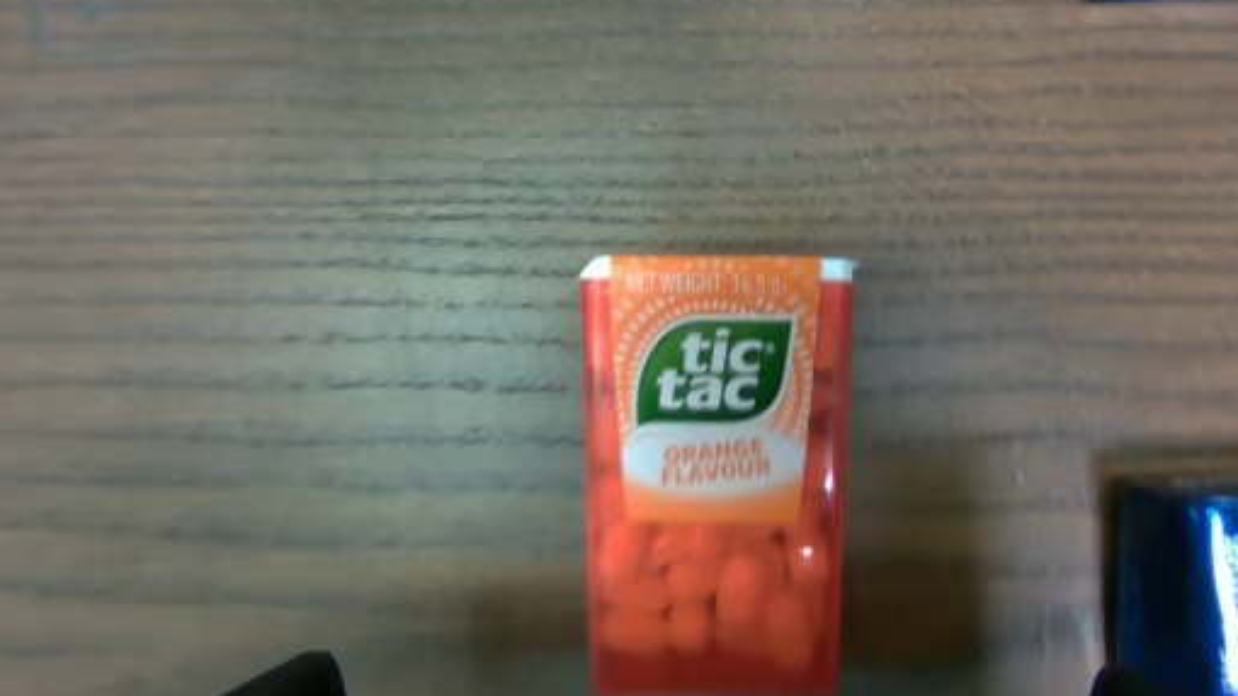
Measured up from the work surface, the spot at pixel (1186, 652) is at 0.02 m.
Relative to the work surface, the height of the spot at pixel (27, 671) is 0.00 m.
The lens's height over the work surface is 0.12 m.
